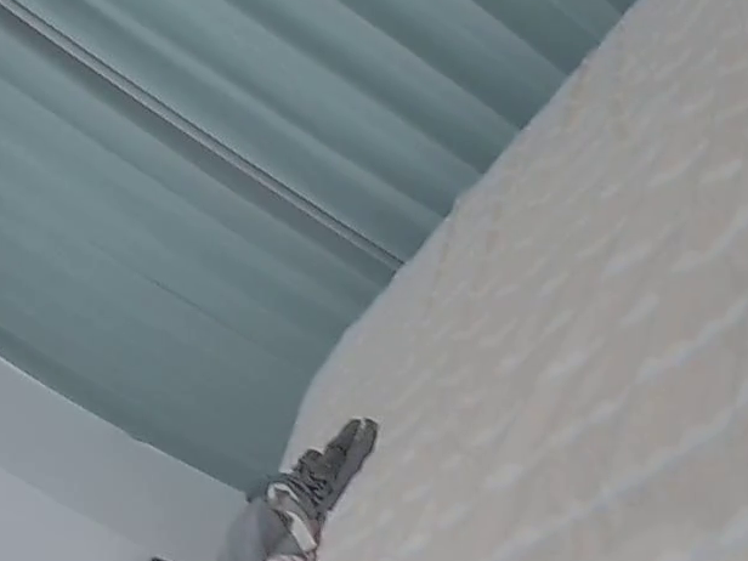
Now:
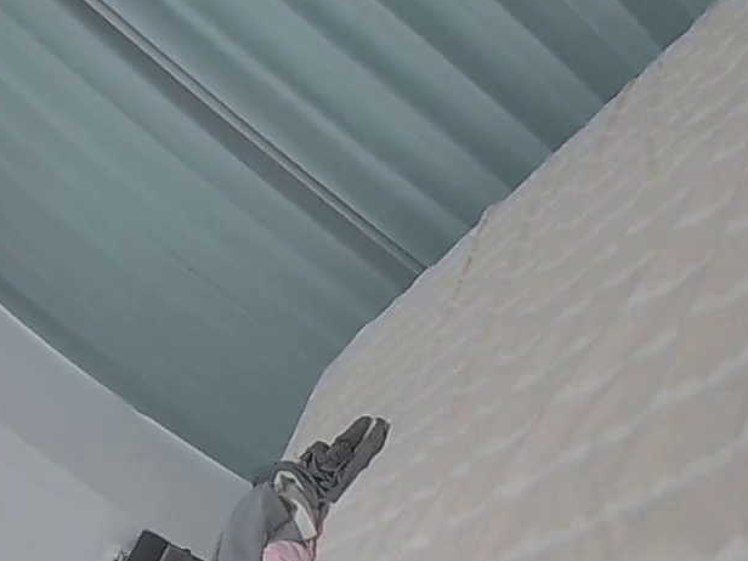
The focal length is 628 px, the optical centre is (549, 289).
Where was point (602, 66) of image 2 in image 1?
[563, 39]
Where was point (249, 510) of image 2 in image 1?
[246, 526]
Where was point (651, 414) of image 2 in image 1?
[640, 384]
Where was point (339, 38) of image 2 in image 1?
[292, 37]
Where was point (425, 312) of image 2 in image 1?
[406, 306]
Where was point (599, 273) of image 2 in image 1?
[575, 245]
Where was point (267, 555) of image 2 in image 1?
out of view
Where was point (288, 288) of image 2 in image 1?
[269, 298]
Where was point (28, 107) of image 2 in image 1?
out of view
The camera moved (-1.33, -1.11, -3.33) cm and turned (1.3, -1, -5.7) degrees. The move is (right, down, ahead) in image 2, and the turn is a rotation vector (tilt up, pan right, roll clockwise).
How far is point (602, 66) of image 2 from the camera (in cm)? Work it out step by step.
Match in image 1: (563, 39)
Lens distortion: too large to triangulate
Estimated depth ≈ 150.4 cm
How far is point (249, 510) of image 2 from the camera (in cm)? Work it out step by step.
Match in image 1: (246, 526)
Lens distortion: too large to triangulate
Estimated depth ≈ 94.0 cm
